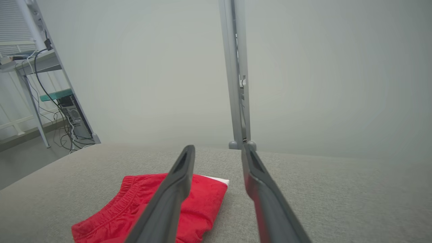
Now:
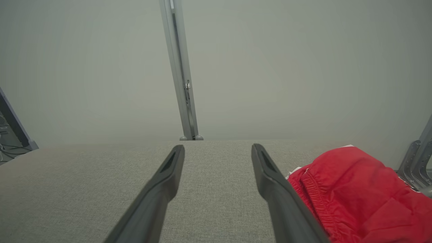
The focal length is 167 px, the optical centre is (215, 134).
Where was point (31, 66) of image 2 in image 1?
[94, 65]
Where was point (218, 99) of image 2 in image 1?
[279, 99]
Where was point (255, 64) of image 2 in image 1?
[338, 52]
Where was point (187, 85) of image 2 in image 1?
[243, 81]
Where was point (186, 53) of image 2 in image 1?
[243, 43]
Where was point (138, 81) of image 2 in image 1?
[189, 79]
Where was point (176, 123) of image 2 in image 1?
[226, 126]
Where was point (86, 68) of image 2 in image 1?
[141, 66]
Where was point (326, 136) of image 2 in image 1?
out of view
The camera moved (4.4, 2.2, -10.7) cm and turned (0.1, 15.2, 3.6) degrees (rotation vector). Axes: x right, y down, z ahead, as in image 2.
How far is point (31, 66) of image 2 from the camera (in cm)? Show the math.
Same point in image 1: (94, 65)
Lens distortion: too large to triangulate
Depth by eye ≈ 74.8 cm
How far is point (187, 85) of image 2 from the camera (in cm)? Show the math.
Same point in image 1: (243, 81)
Lens distortion: small
Corrected for the turn = (243, 81) rotated by (-0.1, -15.2, -3.6) degrees = (195, 81)
Parallax in x = 195 - 187 = 8 px, too small to triangulate
Depth by eye ≈ 71.5 cm
